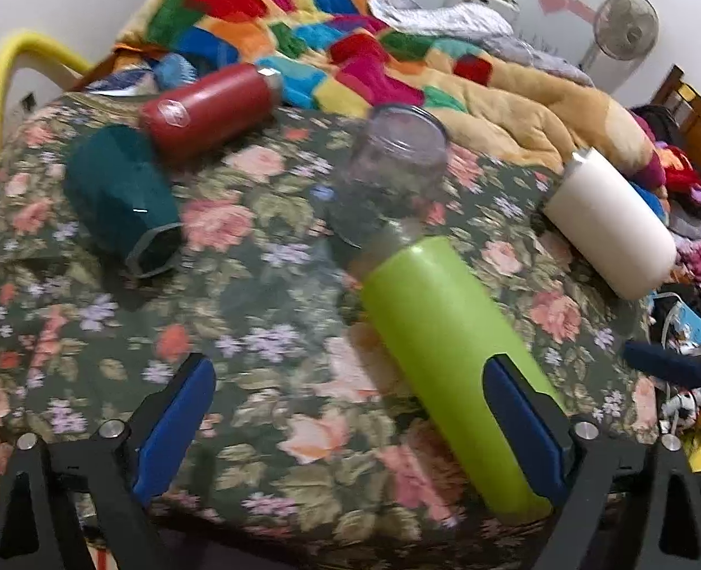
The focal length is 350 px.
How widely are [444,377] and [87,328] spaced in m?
0.216

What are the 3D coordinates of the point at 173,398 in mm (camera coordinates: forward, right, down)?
(85, -50, 33)

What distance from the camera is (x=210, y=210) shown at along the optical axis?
233 millimetres

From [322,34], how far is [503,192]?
0.583m

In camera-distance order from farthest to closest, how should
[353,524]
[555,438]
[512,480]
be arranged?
1. [353,524]
2. [512,480]
3. [555,438]

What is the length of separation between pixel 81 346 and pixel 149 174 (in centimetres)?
11.8

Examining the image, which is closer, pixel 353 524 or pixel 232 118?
pixel 353 524

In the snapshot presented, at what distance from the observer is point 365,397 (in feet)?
0.629

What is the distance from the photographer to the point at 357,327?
21.1 centimetres

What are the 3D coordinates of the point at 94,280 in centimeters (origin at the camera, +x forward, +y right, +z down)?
(18.9, -17.6, 0.0)

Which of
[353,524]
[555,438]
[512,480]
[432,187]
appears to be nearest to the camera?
[555,438]

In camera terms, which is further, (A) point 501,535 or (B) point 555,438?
(A) point 501,535

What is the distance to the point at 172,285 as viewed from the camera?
201 mm

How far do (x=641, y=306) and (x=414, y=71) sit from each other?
0.561m

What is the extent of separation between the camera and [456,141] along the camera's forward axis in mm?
475

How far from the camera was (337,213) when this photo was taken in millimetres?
232

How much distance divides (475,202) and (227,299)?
0.218 meters

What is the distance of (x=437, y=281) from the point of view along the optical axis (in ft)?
0.553

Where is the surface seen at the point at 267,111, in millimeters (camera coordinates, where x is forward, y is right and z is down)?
(261, -71, -147)

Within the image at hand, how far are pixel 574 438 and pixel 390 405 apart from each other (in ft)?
0.430

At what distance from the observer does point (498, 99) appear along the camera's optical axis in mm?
548

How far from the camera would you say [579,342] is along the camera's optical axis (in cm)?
23.7

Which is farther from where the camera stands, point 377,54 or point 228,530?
point 377,54
